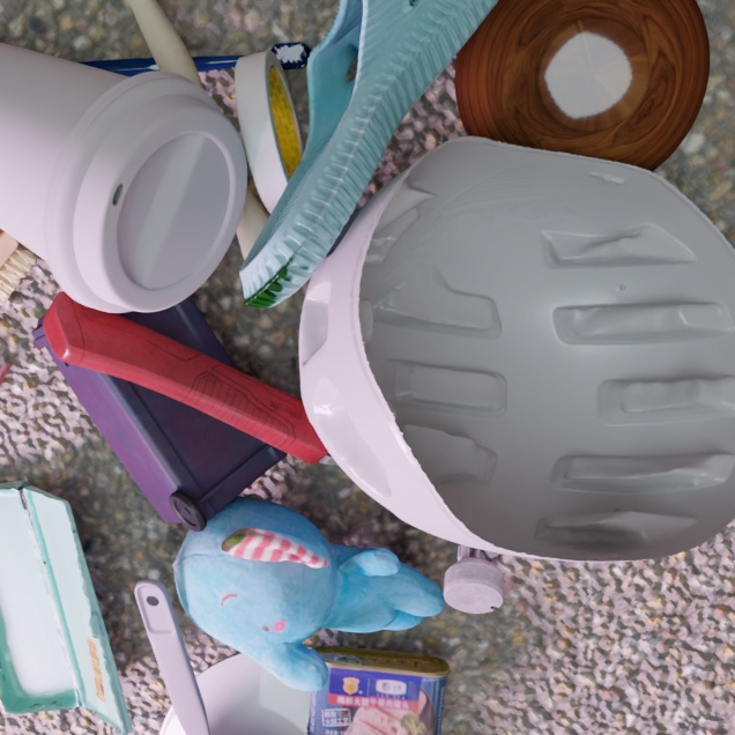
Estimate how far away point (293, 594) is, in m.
0.65
